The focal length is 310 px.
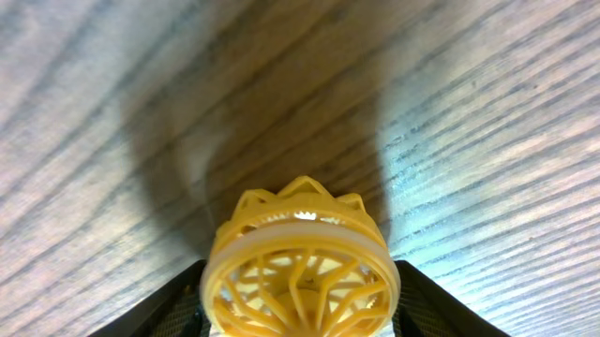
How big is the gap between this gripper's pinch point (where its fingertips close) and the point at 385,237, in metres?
0.032

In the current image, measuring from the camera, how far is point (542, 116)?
0.263 feet

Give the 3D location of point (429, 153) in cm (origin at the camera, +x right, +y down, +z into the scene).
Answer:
(3.7, -0.4, 8.4)

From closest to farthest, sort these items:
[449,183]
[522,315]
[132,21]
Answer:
[132,21]
[449,183]
[522,315]

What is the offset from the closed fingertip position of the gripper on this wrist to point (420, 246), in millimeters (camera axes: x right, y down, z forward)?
(42, -8, 8)

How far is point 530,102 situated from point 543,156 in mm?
19

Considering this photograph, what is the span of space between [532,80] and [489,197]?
0.118 ft

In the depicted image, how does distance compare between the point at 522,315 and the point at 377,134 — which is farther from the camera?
the point at 522,315

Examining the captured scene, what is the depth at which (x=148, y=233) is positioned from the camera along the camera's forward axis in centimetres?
9.5

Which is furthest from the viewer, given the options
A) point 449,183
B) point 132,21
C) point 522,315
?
point 522,315

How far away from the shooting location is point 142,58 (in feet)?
0.225

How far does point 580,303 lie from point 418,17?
0.139 metres

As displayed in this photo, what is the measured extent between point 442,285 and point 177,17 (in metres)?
0.122

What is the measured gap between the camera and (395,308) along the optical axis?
8.0 cm

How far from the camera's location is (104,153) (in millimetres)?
80

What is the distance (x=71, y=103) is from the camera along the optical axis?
0.073 m

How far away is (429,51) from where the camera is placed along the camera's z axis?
0.070 meters

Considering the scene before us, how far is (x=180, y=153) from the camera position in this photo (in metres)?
0.081

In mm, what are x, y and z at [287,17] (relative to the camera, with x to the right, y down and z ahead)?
(-2, -32, 65)

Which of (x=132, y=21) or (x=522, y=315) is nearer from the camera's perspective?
(x=132, y=21)

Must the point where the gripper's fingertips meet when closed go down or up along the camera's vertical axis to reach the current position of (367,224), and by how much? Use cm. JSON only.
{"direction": "up", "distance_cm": 2.0}

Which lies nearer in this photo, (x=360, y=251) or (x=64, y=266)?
(x=360, y=251)

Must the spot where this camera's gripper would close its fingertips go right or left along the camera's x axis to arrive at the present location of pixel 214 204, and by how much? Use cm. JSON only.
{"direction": "left", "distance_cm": 2.4}

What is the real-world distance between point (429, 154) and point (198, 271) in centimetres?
7.2

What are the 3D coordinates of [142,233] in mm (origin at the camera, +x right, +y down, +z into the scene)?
(-48, 21, 95)

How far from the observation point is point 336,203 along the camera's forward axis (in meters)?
0.082
